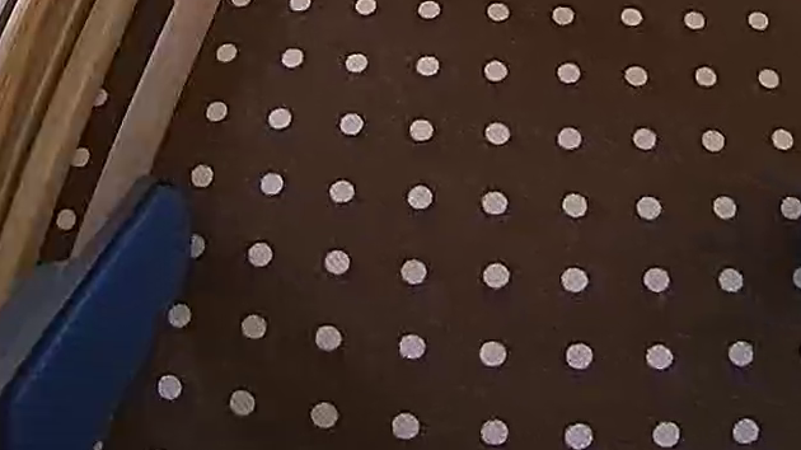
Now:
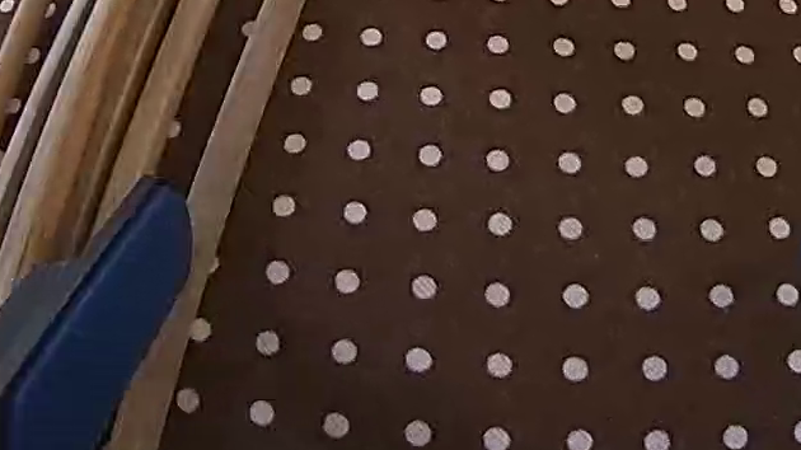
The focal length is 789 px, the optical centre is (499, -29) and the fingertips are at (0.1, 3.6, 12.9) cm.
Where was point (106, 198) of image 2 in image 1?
[29, 165]
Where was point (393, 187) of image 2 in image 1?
[312, 157]
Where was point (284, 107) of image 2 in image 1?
[207, 74]
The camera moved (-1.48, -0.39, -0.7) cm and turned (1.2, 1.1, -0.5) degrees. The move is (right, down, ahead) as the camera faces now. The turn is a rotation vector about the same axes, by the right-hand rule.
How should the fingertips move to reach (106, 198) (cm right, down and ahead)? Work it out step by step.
Match in image 1: (29, 165)
Lens distortion: too large to triangulate
Depth ≈ 11.5 cm
Right of the camera ≈ -6.5 cm
Down from the camera ≈ 3.8 cm
From the fingertips = (right, down, depth) - fingertips = (-6.5, 3.8, 11.5) - (0.1, 3.6, 12.9) = (-6.6, 0.2, -1.4) cm
Between the fingers? no
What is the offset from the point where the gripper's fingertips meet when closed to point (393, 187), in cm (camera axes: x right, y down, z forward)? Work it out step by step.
Match in image 1: (312, 157)
Lens distortion: small
With the camera's turn undone = (312, 157) rotated by (-1.2, -1.1, 0.5) degrees = (293, 174)
Shift in x = 293 - 393 = -100 px
Pixels from centre = 293 - 499 = -206 px
Depth = (focal length · move right - pixels from centre · move ahead) / shift = (789 · (-1.48) - (-206) · (-0.7)) / (-100) = (-1167.72 - 144.2) / (-100) = -1311.92 / (-100) = 13.1 cm
Right of the camera = (x - centre x) · depth / focal length = (393 - 499) · 13.1 / 789 = -1.8 cm
Down from the camera = (y - centre y) · depth / focal length = (187 - (-29)) · 13.1 / 789 = 3.6 cm
From the fingertips = (right, down, depth) - fingertips = (-1.8, 3.6, 13.1) - (0.1, 3.6, 12.9) = (-1.9, 0.0, 0.2) cm
Between the fingers? yes
